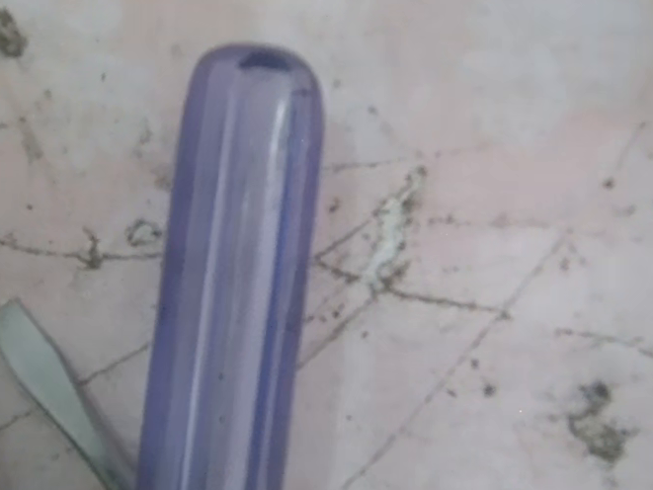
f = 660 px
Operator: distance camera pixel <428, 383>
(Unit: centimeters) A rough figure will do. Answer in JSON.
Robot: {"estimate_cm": 11}
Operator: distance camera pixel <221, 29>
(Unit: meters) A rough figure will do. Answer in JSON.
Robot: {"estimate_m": 0.10}
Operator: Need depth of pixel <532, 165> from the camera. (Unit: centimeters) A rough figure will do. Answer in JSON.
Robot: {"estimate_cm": 11}
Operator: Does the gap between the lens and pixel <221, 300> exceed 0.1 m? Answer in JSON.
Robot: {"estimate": false}
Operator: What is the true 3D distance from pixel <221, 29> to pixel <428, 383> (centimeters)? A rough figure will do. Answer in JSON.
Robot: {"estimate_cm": 6}
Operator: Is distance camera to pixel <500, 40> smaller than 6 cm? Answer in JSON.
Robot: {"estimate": false}
